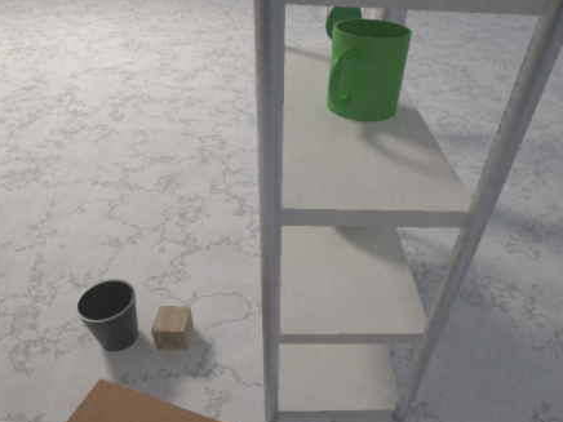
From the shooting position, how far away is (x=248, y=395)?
50.8cm

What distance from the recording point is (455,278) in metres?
0.329

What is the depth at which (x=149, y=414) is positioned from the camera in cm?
40.3

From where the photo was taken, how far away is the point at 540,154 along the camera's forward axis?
3.344 feet

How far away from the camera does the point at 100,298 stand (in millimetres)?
562

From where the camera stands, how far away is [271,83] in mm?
234

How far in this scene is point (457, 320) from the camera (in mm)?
600

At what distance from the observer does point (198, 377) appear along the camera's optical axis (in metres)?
0.528

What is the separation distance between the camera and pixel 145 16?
202.3 cm

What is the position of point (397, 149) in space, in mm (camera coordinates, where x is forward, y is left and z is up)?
(372, -106, 56)

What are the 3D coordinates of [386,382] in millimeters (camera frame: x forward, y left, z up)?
(503, -133, -216)

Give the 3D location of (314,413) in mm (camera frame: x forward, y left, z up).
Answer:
(480, -40, -241)
